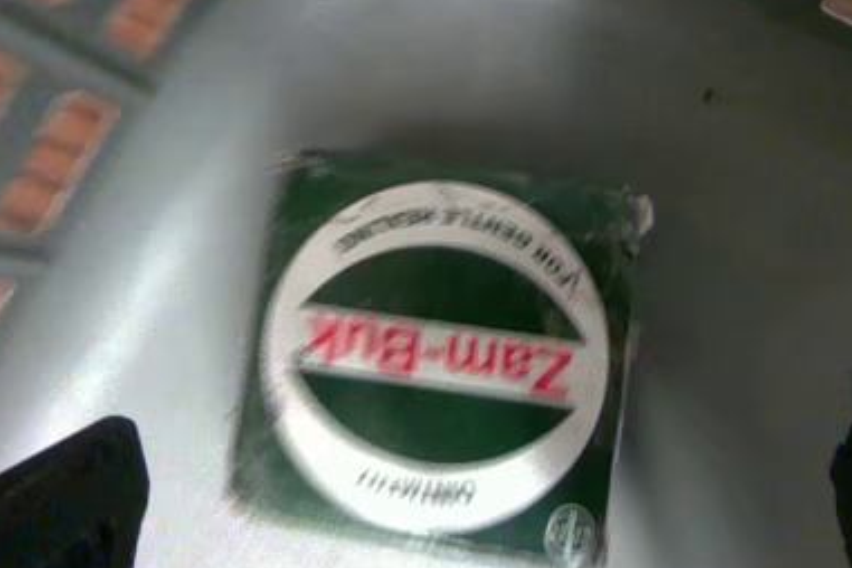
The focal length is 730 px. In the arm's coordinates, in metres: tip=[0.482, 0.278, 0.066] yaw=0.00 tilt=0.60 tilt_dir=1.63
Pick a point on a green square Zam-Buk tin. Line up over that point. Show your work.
Green square Zam-Buk tin: at (434, 358)
Spot straight below the gripper: (481, 438)
Offset right in the image ~ -0.008 m
Offset up in the image ~ 0.012 m
Image right, in the arm's axes = (cos(yaw), sin(yaw)) = (cos(0.00), sin(0.00)) = (1.000, 0.000)
Image up, in the arm's axes = (-sin(yaw), cos(yaw)) = (0.000, 1.000)
Move = offset right * image right + offset up * image up = -0.008 * (1.000, 0.000) + 0.012 * (0.000, 1.000) = (-0.008, 0.012) m
Goal = tip + move = (0.482, 0.278) + (-0.008, 0.012) = (0.474, 0.290) m
Distance to move = sqrt((-0.008)**2 + 0.012**2) = 0.014 m
Lined up already (within 0.02 m)? 0.014 < 0.02, so yes
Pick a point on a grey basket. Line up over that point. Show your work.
Grey basket: at (177, 276)
Spot straight below the gripper: (481, 438)
Offset right in the image ~ -0.059 m
Offset up in the image ~ 0.026 m
Image right, in the arm's axes = (cos(yaw), sin(yaw)) = (cos(0.00), sin(0.00)) = (1.000, 0.000)
Image up, in the arm's axes = (-sin(yaw), cos(yaw)) = (0.000, 1.000)
Move = offset right * image right + offset up * image up = -0.059 * (1.000, 0.000) + 0.026 * (0.000, 1.000) = (-0.059, 0.026) m
Goal = tip + move = (0.482, 0.278) + (-0.059, 0.026) = (0.423, 0.304) m
Distance to move = sqrt((-0.059)**2 + 0.026**2) = 0.064 m
Lined up already (within 0.02 m)? 0.064 >= 0.02, so no
